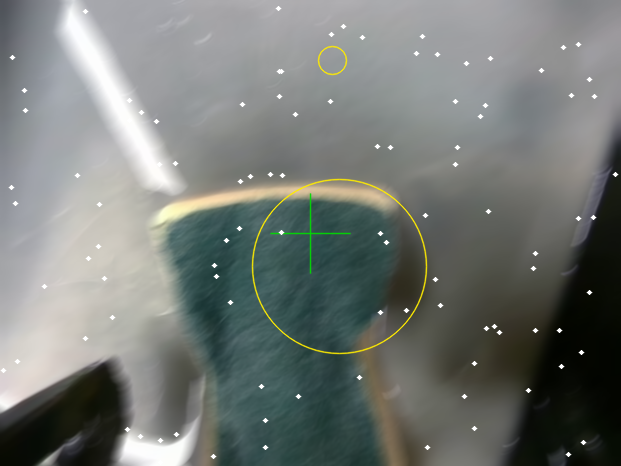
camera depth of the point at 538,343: 12 cm
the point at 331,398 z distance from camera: 9 cm
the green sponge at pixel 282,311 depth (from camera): 9 cm
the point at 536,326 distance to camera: 12 cm
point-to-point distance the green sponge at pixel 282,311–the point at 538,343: 8 cm
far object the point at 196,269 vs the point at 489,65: the point at 489,65
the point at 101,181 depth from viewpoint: 11 cm
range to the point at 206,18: 11 cm
